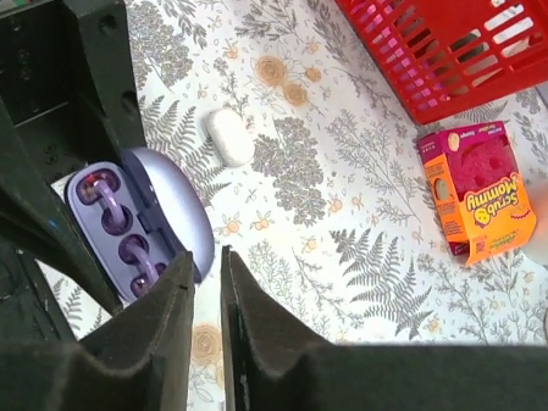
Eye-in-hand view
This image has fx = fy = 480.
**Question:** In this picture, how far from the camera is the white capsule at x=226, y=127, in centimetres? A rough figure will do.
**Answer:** 53 centimetres

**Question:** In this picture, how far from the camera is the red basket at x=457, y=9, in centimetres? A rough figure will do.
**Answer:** 47 centimetres

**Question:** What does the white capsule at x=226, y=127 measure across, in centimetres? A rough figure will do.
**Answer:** 4 centimetres

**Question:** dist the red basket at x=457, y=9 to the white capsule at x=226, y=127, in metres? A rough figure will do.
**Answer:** 0.26 metres

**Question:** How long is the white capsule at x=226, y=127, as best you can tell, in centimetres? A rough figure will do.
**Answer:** 7 centimetres

